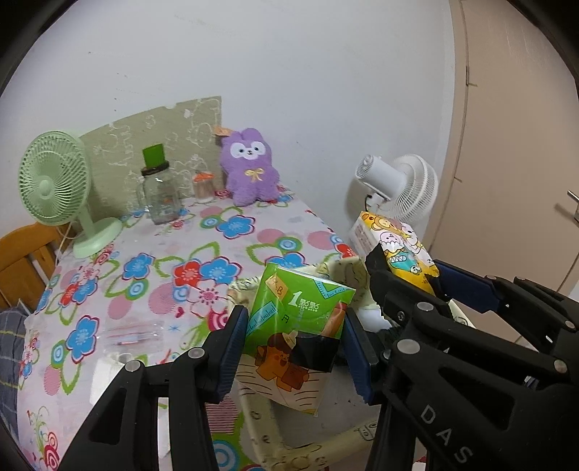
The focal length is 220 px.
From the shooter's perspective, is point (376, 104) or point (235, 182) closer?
point (235, 182)

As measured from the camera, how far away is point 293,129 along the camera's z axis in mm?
603

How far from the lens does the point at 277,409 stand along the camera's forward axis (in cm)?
17.2

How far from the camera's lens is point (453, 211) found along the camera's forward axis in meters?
0.908

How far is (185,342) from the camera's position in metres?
0.240

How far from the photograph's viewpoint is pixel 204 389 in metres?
0.062

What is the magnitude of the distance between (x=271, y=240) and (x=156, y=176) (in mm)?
299

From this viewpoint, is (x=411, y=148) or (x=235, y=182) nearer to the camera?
(x=235, y=182)

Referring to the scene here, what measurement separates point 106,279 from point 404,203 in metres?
0.792

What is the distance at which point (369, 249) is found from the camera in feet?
0.435

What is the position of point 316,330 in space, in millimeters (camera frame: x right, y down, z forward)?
(12, 38, 105)

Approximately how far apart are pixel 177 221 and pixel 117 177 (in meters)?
0.265

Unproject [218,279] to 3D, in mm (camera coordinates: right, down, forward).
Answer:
(-113, 40, 329)

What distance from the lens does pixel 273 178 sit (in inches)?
21.06

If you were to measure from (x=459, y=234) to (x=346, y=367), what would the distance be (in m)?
1.074

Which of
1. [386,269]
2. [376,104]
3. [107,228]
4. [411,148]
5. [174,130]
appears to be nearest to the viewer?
[386,269]

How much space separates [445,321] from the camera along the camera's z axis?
6.2 cm
